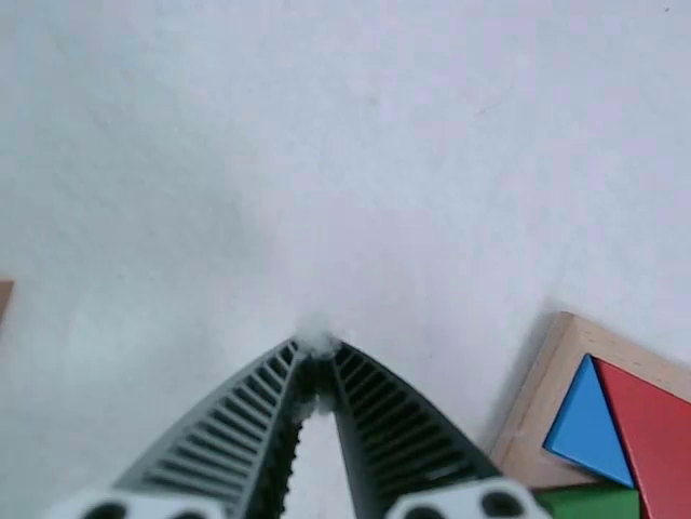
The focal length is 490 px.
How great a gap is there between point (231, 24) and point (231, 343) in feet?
0.334

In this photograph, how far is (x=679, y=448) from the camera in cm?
16.4

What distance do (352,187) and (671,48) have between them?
0.122 meters

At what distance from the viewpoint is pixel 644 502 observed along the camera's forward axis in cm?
16.1

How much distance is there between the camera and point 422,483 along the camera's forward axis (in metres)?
0.082

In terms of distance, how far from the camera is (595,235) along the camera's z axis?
0.167 metres

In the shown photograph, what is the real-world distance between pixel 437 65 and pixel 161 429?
5.83 inches

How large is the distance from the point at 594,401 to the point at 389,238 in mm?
86

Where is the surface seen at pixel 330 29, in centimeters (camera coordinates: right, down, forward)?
(-0.5, -7.4, 15.9)

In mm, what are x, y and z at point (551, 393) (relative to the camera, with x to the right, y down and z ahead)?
(69, 44, 163)

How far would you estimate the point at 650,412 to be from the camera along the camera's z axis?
0.534 feet

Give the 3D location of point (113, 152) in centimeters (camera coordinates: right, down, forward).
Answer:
(-7.2, -3.3, 15.3)

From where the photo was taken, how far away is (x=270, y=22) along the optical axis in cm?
15.7

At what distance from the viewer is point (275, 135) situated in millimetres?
158

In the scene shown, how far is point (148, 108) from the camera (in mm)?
154

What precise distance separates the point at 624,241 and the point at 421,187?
0.073 metres

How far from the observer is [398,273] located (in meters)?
0.162

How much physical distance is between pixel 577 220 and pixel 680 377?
64 mm
